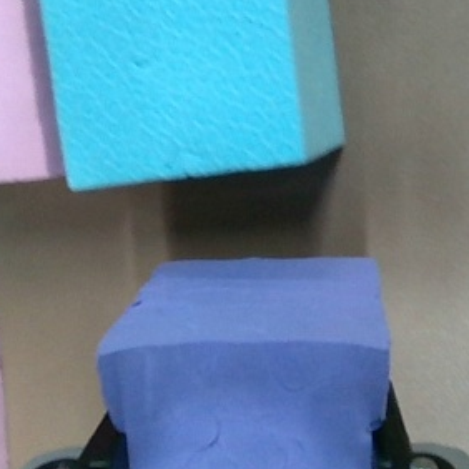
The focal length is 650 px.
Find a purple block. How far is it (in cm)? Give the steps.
Location: (241, 368)
Edges: (110, 413), (383, 413)
Apparent size = 383 - 110 = 273 px
Physical size: about 5.4 cm
Depth = focal length * physical size / apparent size = 650 * 5.4 / 273 = 12.9 cm
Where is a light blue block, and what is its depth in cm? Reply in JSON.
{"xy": [190, 32], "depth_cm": 14.2}
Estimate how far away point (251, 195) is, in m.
0.207
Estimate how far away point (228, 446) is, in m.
0.127
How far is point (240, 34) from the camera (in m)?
0.140
